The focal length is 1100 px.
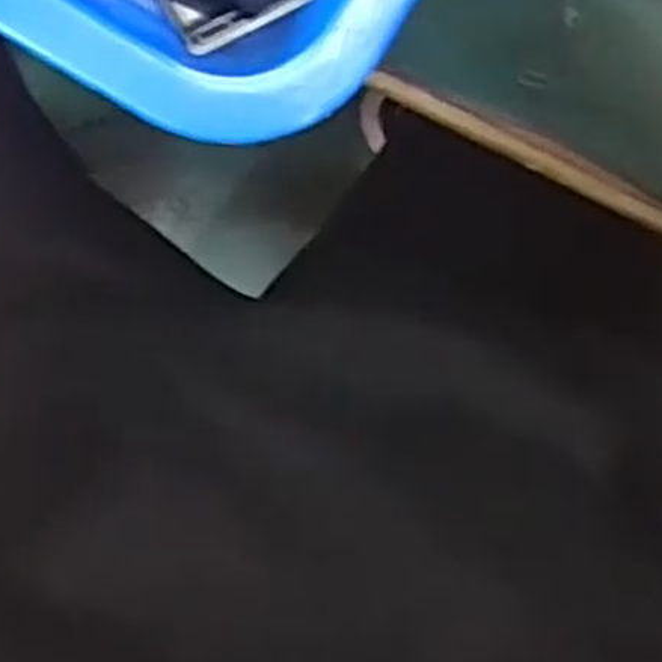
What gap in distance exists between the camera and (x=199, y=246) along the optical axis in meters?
1.058

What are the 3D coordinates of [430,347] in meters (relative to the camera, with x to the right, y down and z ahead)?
(0.036, 0.005, 0.414)

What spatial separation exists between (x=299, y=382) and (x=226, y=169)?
2.172 ft

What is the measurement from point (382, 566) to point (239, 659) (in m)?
0.057

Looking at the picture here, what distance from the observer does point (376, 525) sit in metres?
0.329

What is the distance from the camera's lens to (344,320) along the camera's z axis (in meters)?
0.435

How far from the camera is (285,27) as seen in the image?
29.4cm

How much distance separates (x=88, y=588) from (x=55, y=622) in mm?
17

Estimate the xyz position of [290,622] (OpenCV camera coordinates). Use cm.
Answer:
(-1.1, 7.3, 28.9)

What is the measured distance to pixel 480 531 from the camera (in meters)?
0.332

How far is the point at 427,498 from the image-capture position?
341 millimetres

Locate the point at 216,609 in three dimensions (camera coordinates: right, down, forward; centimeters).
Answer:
(-3.0, 7.0, 28.7)

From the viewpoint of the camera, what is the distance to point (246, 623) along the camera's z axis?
0.285 metres

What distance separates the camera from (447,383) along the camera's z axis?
391 millimetres

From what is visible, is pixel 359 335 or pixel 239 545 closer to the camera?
pixel 239 545

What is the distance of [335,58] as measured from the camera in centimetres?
28.0

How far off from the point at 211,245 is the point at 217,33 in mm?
770

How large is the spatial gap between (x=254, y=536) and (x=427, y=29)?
159 millimetres

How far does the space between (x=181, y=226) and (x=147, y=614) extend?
2.624 feet
